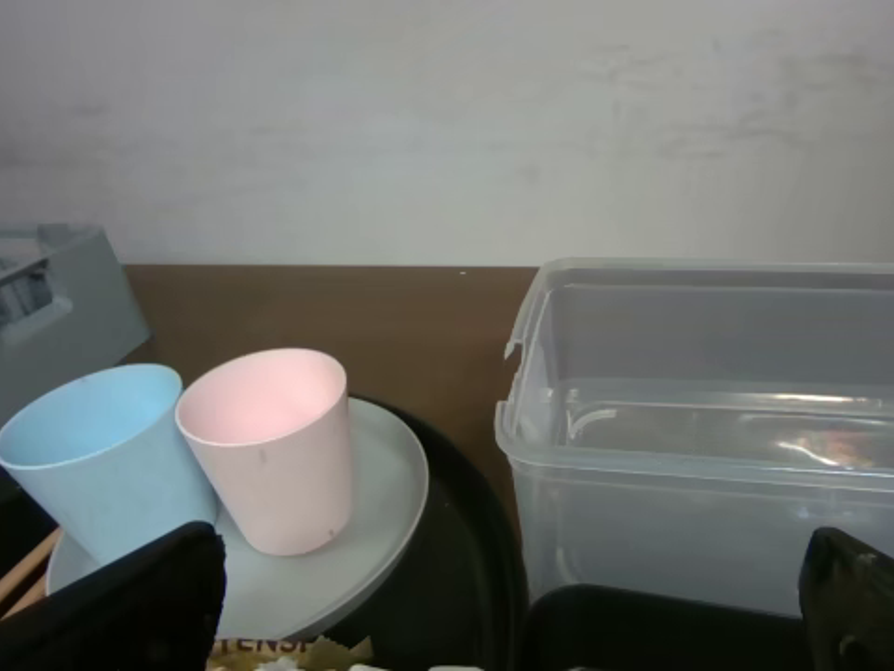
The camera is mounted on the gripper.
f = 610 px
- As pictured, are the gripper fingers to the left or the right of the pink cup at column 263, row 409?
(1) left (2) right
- (2)
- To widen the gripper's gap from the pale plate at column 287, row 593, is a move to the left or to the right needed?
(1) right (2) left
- (1)
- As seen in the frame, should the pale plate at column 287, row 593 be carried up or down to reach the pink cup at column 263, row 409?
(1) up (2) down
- (1)
